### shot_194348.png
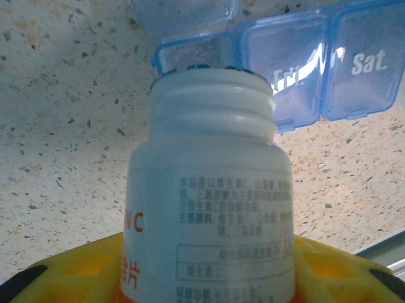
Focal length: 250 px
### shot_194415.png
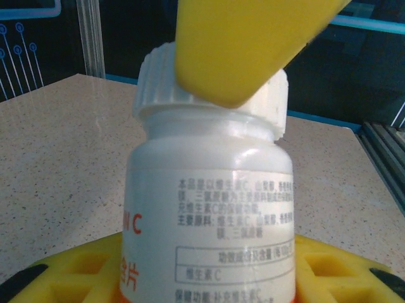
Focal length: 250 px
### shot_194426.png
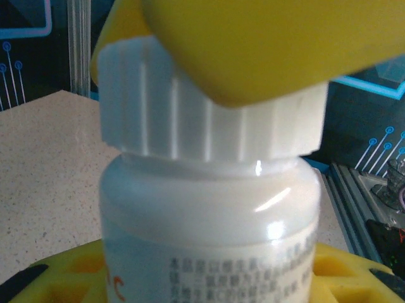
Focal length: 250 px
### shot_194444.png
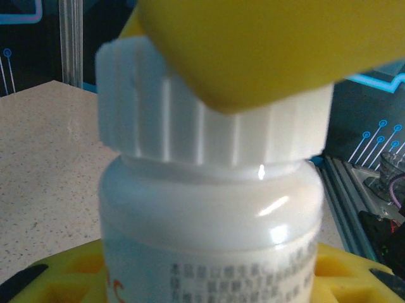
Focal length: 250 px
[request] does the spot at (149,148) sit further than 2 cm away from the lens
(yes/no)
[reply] yes
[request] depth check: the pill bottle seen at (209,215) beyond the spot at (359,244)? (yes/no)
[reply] no
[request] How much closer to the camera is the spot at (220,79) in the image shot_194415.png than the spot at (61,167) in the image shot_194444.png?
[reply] 33.6 cm
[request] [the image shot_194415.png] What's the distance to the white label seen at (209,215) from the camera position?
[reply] roughly 4.6 cm
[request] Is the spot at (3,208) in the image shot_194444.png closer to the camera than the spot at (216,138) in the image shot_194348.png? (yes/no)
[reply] no
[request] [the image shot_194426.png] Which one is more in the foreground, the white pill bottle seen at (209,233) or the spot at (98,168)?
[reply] the white pill bottle seen at (209,233)
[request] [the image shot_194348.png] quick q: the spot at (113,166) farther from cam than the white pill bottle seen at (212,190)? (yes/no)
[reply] yes
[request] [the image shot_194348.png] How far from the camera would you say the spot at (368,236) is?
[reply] roughly 17.7 cm
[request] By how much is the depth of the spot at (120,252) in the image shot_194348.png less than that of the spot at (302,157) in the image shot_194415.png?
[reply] 35.4 cm
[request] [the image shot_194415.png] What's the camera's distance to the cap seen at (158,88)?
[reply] roughly 5.3 cm
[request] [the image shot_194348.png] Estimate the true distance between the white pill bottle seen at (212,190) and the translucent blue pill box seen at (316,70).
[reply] roughly 5.8 cm
